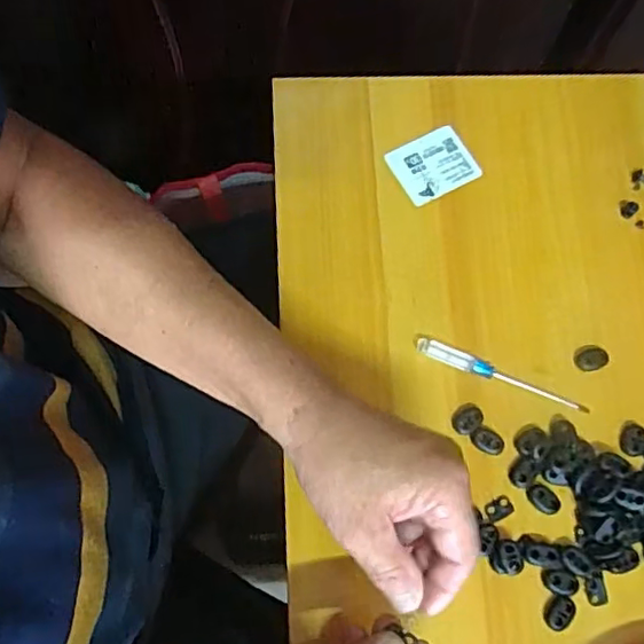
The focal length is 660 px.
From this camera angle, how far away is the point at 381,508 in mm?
325

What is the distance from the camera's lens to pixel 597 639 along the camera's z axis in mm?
416

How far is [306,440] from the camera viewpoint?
0.332 m

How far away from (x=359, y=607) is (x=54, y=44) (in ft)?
1.887

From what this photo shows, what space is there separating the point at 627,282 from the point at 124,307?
362 millimetres

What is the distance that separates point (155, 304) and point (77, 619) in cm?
17.5

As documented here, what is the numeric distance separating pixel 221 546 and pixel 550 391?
1.810ft

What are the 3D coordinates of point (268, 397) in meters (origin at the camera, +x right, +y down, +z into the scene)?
(-0.029, 0.041, 0.340)

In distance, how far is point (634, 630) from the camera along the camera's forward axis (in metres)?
0.418

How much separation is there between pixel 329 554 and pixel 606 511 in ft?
0.581

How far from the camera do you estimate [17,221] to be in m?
0.347

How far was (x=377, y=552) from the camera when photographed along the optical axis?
1.077 feet

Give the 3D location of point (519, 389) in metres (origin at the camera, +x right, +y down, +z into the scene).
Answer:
(0.132, 0.049, 0.466)

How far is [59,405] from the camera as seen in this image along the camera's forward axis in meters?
0.367

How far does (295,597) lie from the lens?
40.8 cm

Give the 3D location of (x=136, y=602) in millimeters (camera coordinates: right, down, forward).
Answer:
(-124, 188, 414)

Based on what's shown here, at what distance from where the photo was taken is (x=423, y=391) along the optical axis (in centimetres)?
45.8
